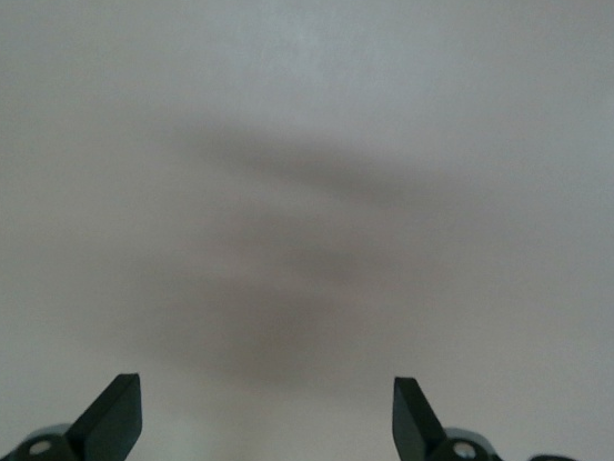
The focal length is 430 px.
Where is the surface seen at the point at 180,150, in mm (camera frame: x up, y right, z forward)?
(86, -136, 457)

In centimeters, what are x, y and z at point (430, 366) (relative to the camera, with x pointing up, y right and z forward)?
(-16.5, 15.0, 52.5)

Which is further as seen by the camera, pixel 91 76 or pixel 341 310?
pixel 341 310

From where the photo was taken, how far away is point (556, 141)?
0.445 meters

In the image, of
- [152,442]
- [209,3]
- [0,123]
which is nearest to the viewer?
[209,3]

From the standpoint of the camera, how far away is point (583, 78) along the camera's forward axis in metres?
0.427

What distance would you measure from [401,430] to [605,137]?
442 mm

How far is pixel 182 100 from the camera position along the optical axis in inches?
17.37

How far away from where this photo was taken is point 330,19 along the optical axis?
0.416 metres

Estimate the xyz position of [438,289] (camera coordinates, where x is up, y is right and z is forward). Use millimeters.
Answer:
(-68, 150, 496)

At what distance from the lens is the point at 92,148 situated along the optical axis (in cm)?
45.8

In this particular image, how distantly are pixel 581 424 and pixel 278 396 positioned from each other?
0.385 metres

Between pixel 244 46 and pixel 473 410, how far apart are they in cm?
50.6

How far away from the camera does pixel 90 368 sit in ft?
1.762

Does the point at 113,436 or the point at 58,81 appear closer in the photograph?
the point at 113,436

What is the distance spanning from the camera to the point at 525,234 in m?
0.475

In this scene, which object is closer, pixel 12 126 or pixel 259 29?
pixel 259 29

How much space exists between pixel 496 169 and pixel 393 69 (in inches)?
5.97

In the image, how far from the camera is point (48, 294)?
20.07 inches

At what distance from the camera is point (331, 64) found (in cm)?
42.8

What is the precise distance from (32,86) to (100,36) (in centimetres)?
9.2

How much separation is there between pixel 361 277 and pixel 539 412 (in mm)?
293

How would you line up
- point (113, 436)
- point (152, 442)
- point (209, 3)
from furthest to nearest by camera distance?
1. point (152, 442)
2. point (209, 3)
3. point (113, 436)
